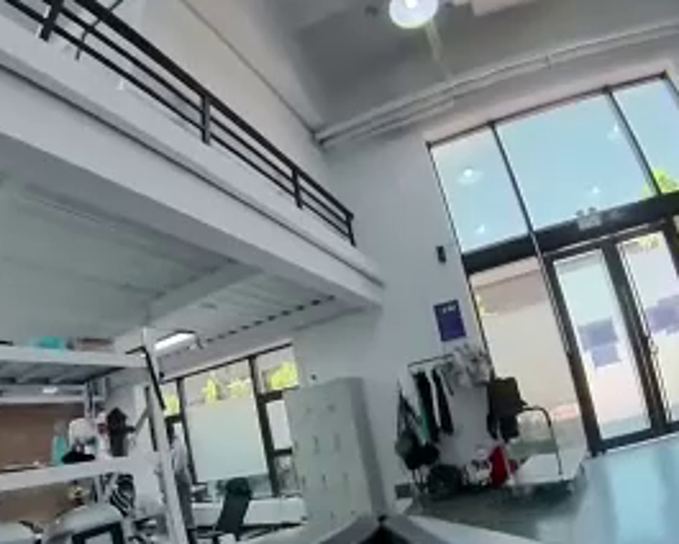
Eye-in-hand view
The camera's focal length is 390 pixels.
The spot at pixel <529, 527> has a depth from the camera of 2.33 metres.
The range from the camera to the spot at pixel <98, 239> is 2.58 metres.
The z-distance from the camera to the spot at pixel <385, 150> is 5.31 metres.
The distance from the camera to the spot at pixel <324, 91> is 5.52 metres.
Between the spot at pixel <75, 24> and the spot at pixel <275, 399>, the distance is 4.73 metres.
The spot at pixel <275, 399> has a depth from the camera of 5.30 metres.
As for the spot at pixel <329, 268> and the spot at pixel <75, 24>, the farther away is the spot at pixel <329, 268>.
